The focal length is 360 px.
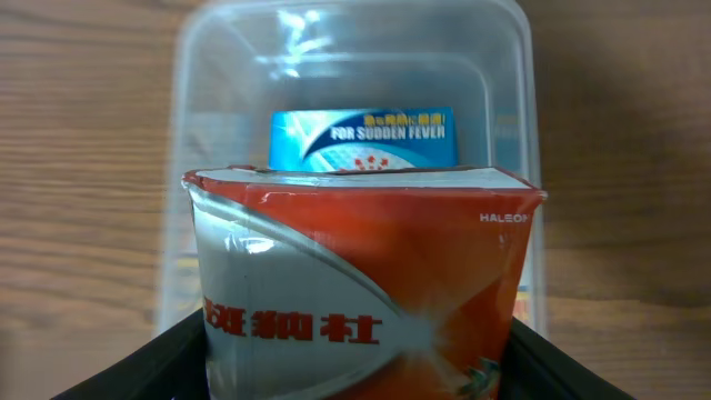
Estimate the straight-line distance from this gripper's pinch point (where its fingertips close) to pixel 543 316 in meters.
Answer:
0.163

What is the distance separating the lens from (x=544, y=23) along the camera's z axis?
23.0 centimetres

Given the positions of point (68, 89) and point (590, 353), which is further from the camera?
point (68, 89)

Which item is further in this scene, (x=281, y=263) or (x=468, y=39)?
(x=468, y=39)

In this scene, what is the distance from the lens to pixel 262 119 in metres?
0.237

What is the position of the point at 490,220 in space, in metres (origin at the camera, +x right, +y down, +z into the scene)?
(0.025, 0.004, 0.066)

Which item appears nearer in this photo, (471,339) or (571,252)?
(471,339)

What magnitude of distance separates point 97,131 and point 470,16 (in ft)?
0.850

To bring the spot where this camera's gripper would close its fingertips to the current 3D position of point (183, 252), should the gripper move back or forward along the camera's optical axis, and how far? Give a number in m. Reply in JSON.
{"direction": "forward", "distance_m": 0.137}

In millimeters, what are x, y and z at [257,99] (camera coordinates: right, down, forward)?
(-63, -66, 239)

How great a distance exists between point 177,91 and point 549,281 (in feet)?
0.879

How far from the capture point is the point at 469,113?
226 mm

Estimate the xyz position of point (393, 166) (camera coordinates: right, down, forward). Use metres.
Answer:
(0.023, -0.018, 0.199)

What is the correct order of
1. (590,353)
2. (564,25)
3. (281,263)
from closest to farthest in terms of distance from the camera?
(281,263)
(590,353)
(564,25)

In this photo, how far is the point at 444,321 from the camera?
0.069m

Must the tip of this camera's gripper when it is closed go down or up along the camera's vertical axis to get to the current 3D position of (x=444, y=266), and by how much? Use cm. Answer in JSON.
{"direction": "up", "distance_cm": 2.2}

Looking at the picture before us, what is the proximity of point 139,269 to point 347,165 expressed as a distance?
15.4 centimetres

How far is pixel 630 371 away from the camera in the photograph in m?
0.201

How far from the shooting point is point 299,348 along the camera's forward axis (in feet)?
0.230

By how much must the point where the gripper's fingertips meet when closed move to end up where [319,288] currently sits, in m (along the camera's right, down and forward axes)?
(-0.006, -0.018, -0.026)

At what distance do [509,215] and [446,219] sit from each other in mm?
12

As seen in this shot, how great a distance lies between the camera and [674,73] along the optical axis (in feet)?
0.717

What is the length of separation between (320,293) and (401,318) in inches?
0.64

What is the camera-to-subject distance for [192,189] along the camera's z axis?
70 mm

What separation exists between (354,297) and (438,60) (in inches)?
7.99

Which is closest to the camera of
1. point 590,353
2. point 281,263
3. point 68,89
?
point 281,263

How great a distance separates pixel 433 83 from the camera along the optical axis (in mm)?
231
